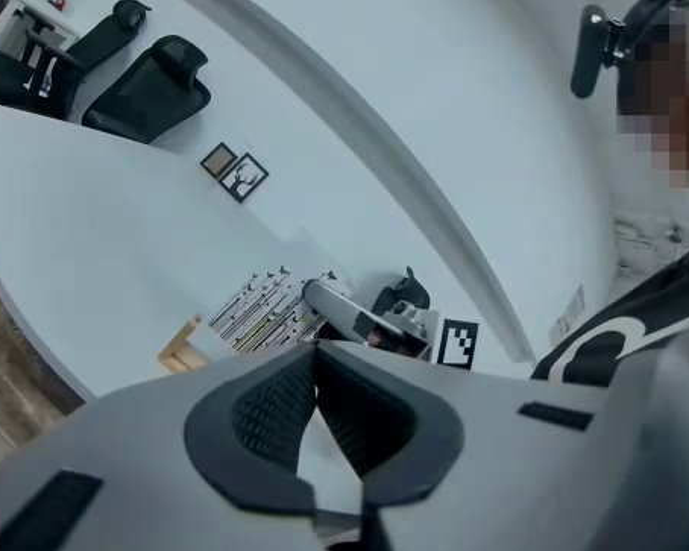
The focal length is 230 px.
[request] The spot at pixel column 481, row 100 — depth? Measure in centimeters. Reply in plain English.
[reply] Seen from the camera, the spot at pixel column 481, row 100 lies at a depth of 84.3 cm.
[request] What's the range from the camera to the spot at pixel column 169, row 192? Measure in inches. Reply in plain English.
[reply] From the viewpoint of this photo, the spot at pixel column 169, row 192 is 18.0 in away.
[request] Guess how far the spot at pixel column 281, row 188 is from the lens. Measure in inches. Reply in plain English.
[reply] Along the camera's viewing axis, the spot at pixel column 281, row 188 is 37.8 in out.
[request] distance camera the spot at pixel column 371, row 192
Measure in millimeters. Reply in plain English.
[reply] The depth of the spot at pixel column 371, row 192 is 1029 mm.
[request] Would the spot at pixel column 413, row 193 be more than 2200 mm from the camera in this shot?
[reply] no
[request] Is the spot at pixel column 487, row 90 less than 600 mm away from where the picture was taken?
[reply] no
